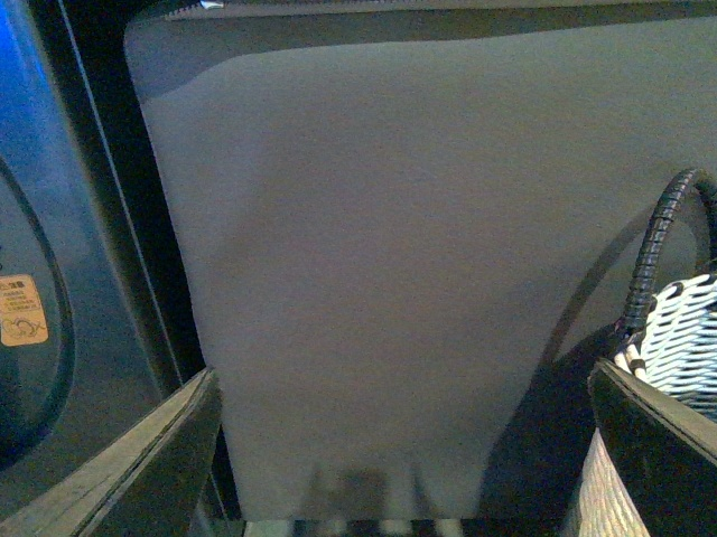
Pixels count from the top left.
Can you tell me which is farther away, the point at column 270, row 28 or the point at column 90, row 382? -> point at column 90, row 382
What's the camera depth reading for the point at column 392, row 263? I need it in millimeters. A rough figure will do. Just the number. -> 315
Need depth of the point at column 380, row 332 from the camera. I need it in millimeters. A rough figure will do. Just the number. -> 345
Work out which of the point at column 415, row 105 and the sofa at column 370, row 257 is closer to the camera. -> point at column 415, row 105
